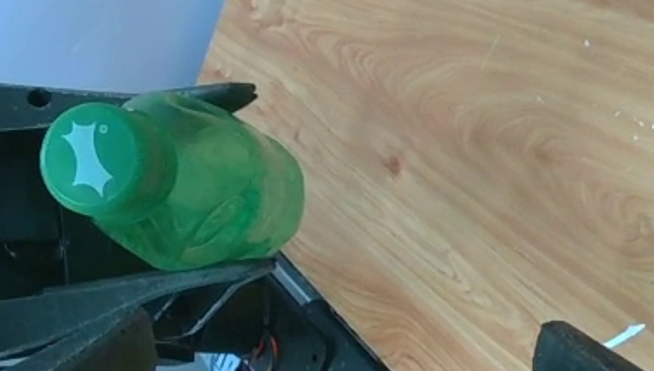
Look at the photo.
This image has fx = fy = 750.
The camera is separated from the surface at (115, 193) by 0.19 meters.
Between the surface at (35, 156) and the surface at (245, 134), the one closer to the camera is the surface at (245, 134).
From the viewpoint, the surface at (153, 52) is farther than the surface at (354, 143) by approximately 0.23 meters.
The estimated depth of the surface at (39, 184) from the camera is 0.31 meters.
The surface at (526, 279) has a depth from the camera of 0.41 meters.
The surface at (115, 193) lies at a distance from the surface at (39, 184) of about 0.13 meters.
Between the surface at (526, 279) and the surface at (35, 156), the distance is 0.26 meters.
